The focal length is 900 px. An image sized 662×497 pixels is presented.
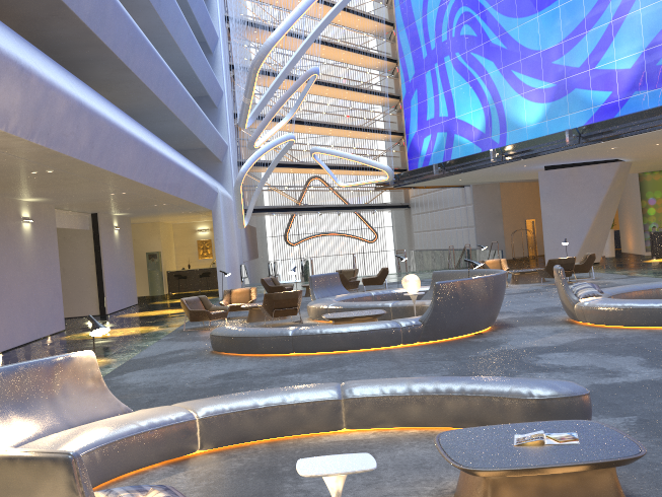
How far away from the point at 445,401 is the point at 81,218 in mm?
22817

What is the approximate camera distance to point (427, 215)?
195 feet

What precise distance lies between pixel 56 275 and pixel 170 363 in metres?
10.5

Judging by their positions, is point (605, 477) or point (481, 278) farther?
point (481, 278)

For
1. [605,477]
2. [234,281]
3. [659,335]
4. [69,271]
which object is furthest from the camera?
[234,281]

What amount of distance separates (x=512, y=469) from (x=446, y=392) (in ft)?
9.26

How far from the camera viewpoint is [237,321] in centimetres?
2248

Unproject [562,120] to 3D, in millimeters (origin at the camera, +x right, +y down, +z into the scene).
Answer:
(8214, -4566, 32383)

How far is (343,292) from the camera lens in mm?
23064

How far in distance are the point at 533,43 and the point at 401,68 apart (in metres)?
12.0

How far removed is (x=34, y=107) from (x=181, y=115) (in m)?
16.6

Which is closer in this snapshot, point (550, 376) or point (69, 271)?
point (550, 376)

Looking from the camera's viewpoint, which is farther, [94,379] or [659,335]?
[659,335]

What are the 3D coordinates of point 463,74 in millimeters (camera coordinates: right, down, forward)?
(5700, -7481, 38942)

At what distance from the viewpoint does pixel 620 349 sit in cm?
1221

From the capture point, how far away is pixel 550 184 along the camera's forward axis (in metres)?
37.0

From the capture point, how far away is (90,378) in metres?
7.83

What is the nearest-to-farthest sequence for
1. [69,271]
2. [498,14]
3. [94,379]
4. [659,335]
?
1. [94,379]
2. [659,335]
3. [69,271]
4. [498,14]

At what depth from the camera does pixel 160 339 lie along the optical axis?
19.2m

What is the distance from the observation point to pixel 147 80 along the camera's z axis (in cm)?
2179

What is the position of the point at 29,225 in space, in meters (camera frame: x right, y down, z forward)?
(-7.48, -0.57, 22.02)

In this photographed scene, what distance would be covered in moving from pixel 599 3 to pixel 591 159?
749 cm

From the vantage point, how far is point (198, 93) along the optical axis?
4156 cm
